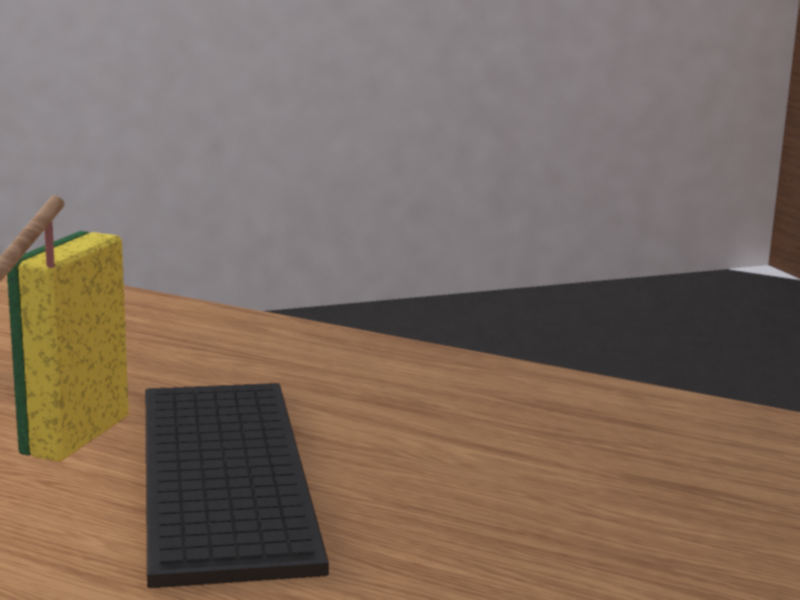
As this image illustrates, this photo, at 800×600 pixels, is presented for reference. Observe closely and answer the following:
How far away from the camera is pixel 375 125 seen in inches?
169.67

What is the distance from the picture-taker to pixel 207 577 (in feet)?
3.07

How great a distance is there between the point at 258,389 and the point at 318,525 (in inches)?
10.89

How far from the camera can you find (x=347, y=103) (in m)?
4.25

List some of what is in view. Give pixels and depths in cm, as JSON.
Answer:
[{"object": "sponge", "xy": [68, 344], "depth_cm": 61.3}]

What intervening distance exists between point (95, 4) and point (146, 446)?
299.7 centimetres

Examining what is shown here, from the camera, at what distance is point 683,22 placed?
4.62 metres

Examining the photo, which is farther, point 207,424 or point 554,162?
point 554,162

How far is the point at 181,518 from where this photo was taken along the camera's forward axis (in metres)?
1.01

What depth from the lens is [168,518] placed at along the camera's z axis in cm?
99.9

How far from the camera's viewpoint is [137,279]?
13.678ft

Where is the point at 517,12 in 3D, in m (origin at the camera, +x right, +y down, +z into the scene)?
(0.392, -0.959, 4.375)

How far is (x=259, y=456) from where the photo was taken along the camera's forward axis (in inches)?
43.79

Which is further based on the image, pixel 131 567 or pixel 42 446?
pixel 131 567

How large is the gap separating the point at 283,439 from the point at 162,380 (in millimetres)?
224

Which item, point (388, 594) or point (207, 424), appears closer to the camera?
point (388, 594)

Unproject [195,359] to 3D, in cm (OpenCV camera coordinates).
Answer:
(-21.5, 6.3, 137.9)

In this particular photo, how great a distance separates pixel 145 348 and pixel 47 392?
803 millimetres
